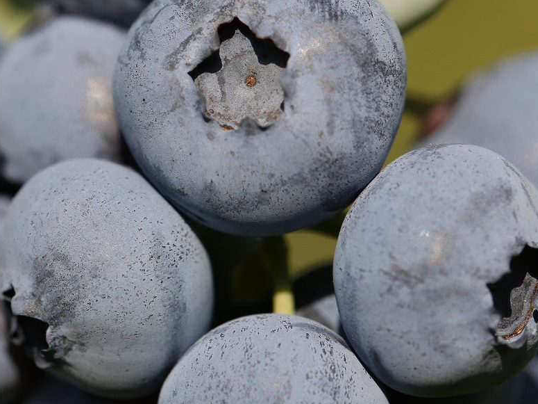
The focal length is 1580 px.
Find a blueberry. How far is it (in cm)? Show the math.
Position in the image: (262, 90)
Endpoints: (134, 152), (396, 26)
Size in the image = √((396 − 134)² + (152 − 26)²) = 291 px
True size ≈ 1.7 cm
Depth = focal length × true size / size in the image = 1580 × 1.7 / 291 = 9.2 cm
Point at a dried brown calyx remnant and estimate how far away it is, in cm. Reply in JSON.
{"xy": [241, 78], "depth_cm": 9.1}
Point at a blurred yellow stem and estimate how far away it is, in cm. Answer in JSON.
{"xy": [280, 275], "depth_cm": 9.6}
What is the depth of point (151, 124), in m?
0.092
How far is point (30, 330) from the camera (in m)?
0.096
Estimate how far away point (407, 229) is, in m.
0.087
